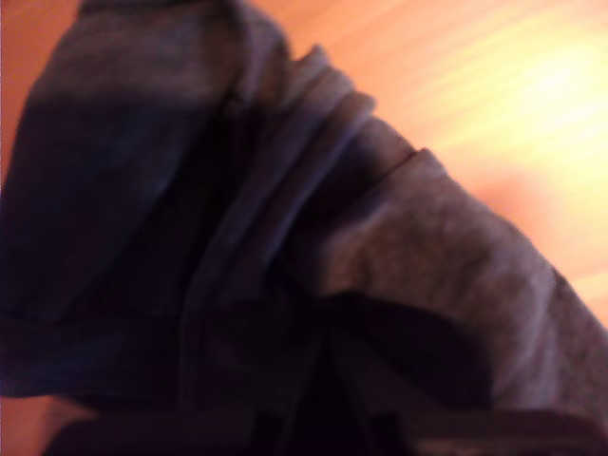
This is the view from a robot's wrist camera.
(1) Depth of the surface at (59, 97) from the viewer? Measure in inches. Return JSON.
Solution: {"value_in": 4.9}
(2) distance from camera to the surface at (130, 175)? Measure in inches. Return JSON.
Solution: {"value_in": 4.8}
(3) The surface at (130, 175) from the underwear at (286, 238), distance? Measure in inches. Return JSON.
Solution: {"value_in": 1.9}
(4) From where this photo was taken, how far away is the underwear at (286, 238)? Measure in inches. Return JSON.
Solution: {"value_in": 4.5}
